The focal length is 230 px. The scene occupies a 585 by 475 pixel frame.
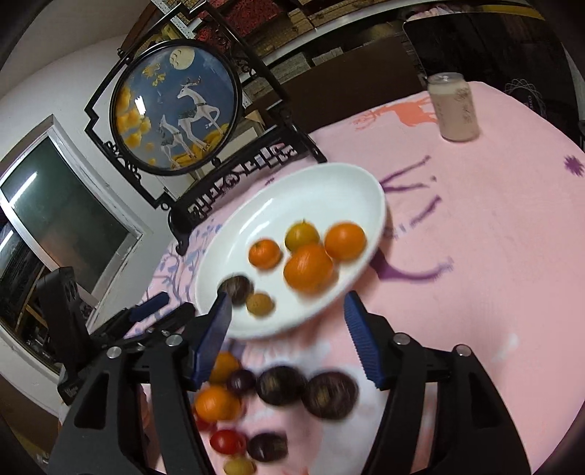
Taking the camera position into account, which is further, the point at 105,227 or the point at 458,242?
the point at 105,227

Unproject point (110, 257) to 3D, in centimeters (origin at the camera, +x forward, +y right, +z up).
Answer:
(106.9, -111.6, -11.5)

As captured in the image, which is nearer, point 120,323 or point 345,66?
point 120,323

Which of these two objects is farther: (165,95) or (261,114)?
(261,114)

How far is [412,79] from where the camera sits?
698mm

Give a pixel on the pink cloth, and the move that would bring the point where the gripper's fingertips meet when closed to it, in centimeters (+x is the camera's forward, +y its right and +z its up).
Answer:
(475,238), offset (1.5, 15.8, 3.7)

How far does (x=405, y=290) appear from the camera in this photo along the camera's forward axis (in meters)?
0.16

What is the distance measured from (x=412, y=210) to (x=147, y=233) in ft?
4.74

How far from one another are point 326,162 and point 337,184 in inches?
4.83

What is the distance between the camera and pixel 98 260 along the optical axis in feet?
3.30

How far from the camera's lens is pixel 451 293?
0.440ft

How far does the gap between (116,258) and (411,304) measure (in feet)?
4.94

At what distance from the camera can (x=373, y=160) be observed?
307 mm

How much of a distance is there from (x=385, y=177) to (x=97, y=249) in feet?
4.97

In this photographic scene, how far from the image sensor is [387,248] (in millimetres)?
200

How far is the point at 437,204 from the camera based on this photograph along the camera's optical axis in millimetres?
191

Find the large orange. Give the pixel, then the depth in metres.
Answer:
(308,269), 0.179 metres

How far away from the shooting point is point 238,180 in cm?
48.2

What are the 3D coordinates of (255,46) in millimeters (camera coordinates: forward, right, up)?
(790, -169, 938)
